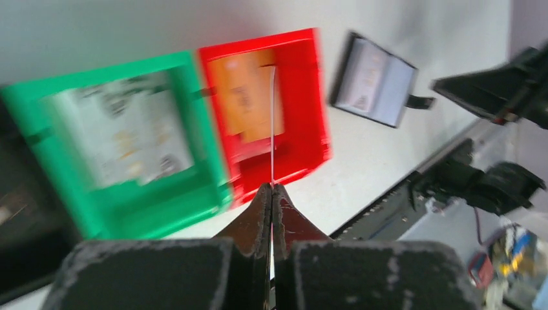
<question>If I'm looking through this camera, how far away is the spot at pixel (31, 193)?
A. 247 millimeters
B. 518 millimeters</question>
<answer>A</answer>
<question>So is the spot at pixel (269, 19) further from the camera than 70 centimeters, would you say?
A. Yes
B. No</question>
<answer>B</answer>
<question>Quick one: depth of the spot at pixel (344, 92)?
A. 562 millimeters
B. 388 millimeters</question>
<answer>B</answer>
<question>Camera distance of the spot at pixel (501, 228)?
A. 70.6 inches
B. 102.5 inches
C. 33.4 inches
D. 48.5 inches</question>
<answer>C</answer>
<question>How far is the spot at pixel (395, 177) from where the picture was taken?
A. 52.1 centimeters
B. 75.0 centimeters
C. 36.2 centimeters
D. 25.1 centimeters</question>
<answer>A</answer>
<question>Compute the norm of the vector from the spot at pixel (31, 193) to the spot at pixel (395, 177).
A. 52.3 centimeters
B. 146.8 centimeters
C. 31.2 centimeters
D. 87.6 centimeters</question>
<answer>A</answer>
